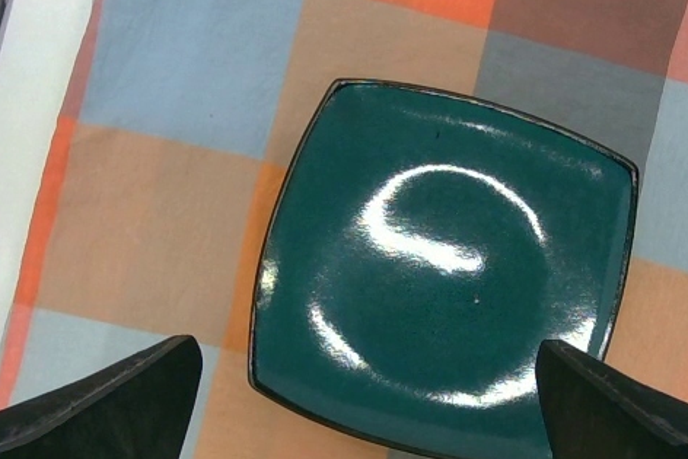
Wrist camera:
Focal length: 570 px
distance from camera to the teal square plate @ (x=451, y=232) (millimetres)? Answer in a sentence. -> The teal square plate @ (x=451, y=232) sits 294 mm from the camera.
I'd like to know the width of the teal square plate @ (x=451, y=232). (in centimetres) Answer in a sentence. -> Measured across, the teal square plate @ (x=451, y=232) comes to 18.4 cm.
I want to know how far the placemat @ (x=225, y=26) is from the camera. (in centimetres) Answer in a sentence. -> From where the picture was taken, the placemat @ (x=225, y=26) is about 31.0 cm away.
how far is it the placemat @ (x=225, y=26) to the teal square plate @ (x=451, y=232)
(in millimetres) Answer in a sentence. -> From the placemat @ (x=225, y=26) to the teal square plate @ (x=451, y=232) it is 168 mm.
